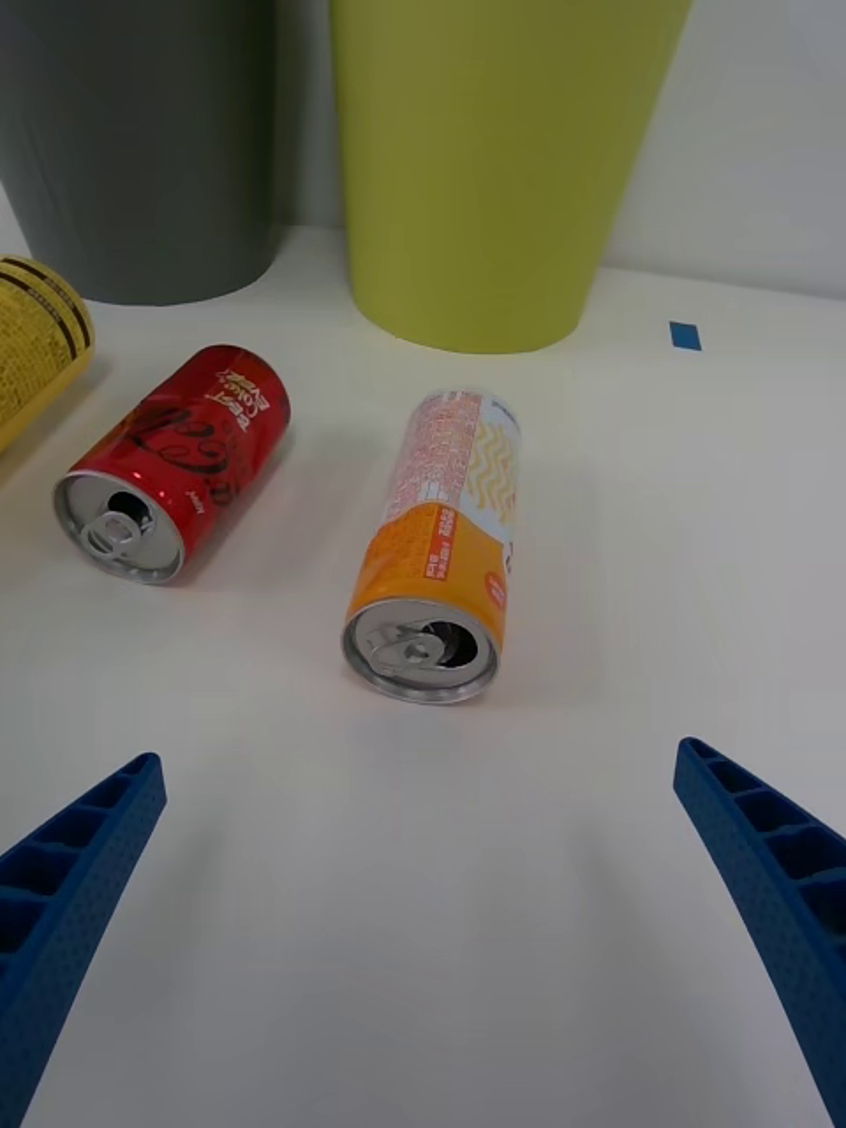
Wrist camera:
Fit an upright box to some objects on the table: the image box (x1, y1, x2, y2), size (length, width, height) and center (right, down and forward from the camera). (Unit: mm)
orange and white can: [342, 390, 520, 703], [119, 50, 52], [9, -11, 267] mm

